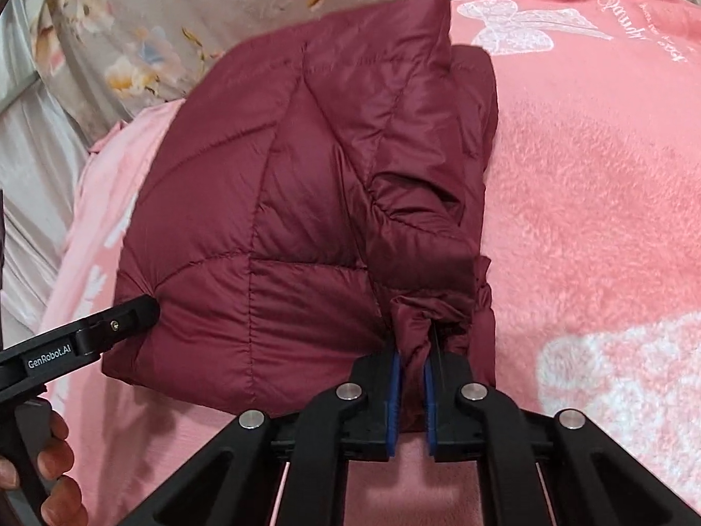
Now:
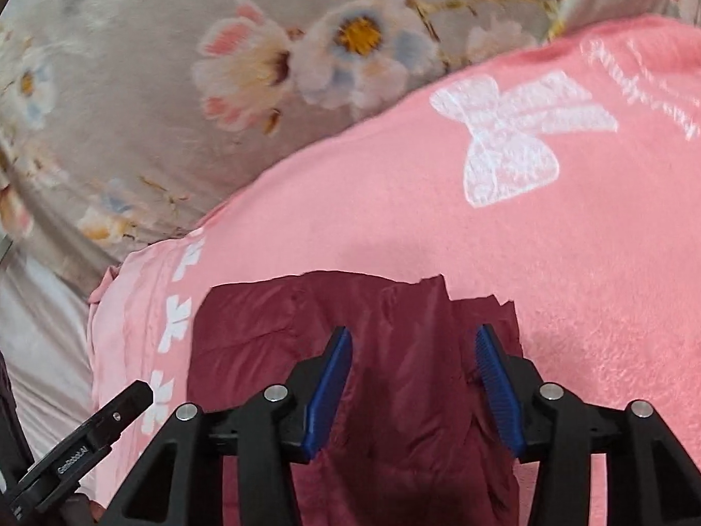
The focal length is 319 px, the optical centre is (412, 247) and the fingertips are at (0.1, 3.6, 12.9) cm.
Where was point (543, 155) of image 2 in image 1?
[542, 38]
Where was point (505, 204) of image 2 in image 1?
[502, 56]
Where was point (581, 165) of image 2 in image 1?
[573, 48]
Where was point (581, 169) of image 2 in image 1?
[572, 50]
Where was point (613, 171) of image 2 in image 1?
[600, 55]
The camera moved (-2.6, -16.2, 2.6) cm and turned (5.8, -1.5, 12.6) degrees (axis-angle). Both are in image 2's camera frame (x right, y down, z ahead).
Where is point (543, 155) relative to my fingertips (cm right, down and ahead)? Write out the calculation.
Match in image 1: (542, 38)
Lens distortion: too large to triangulate
Depth by eye: about 31.0 cm
Right of the camera: about 14.0 cm
Down from the camera: about -9.8 cm
Offset = (right, down, depth) - fingertips = (14.0, -9.8, 31.0) - (0.1, 3.6, 12.9) = (13.9, -13.4, 18.1) cm
Between the fingers? no
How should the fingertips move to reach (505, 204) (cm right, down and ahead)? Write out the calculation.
Match in image 1: (502, 56)
Lens distortion: too large to triangulate
Depth by eye: about 29.8 cm
Right of the camera: about 9.1 cm
Down from the camera: about -4.2 cm
Offset = (right, down, depth) - fingertips = (9.1, -4.2, 29.8) - (0.1, 3.6, 12.9) = (9.0, -7.8, 16.9) cm
Between the fingers? no
